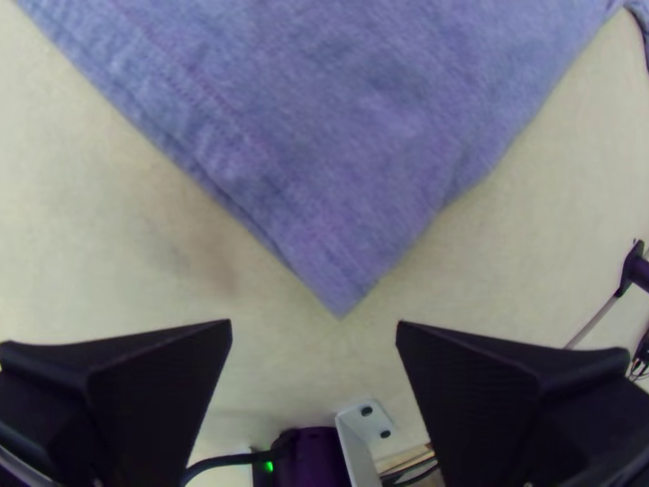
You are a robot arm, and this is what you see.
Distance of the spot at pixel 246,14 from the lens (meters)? It's about 0.088m away.
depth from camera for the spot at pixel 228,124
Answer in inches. I'd say 4.1in.
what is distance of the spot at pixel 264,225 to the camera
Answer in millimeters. Its depth is about 120mm.
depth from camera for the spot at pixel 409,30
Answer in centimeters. 10.0cm, roughly.
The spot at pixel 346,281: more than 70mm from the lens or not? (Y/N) Y.
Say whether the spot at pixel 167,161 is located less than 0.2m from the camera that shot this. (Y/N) Y.
